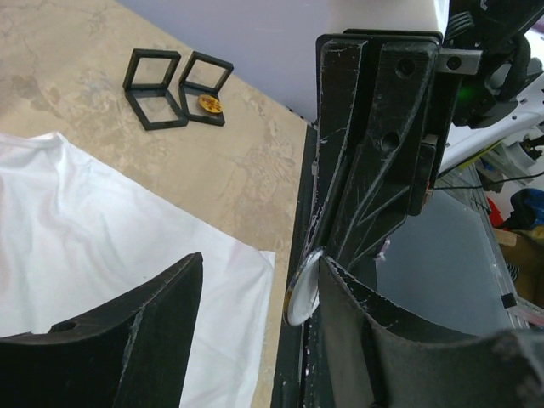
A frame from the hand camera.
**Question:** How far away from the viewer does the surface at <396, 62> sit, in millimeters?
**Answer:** 145

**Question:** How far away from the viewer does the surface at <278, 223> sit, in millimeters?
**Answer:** 509

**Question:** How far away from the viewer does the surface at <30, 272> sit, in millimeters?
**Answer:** 301

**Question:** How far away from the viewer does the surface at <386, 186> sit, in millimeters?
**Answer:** 184

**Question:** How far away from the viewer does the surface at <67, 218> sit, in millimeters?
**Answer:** 342

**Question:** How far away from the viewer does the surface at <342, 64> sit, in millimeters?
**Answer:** 158

